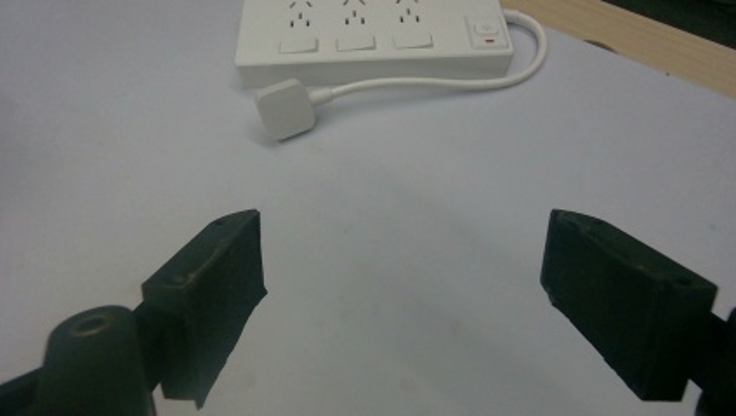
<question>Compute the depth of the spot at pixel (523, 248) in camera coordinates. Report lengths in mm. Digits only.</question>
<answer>239</answer>
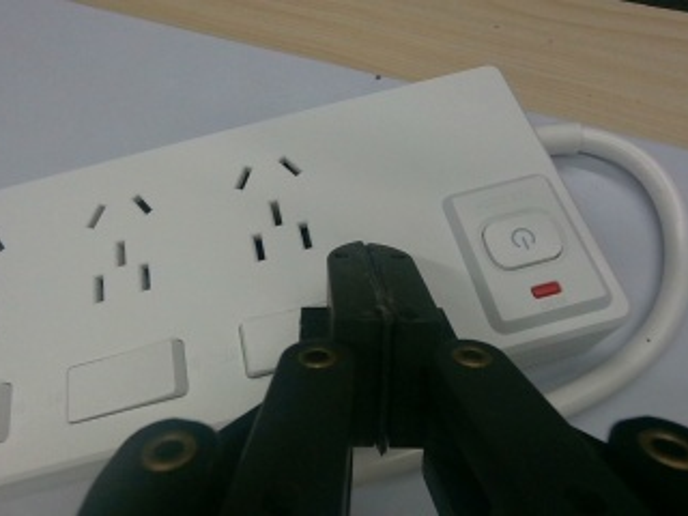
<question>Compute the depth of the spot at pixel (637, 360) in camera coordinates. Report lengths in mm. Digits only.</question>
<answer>122</answer>
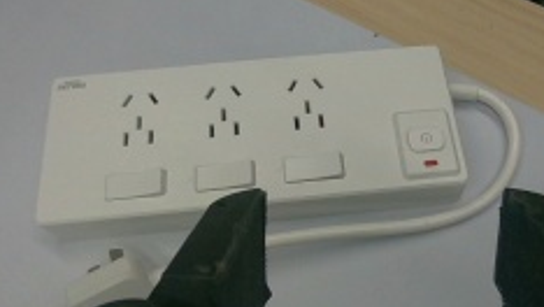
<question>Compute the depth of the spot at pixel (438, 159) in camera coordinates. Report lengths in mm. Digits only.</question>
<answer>245</answer>
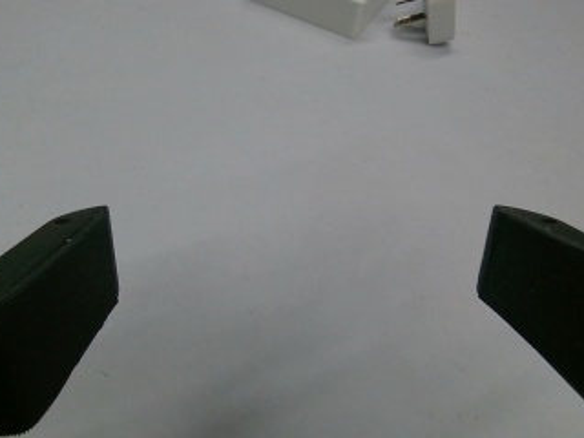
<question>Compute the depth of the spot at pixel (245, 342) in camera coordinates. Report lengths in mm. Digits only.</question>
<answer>142</answer>
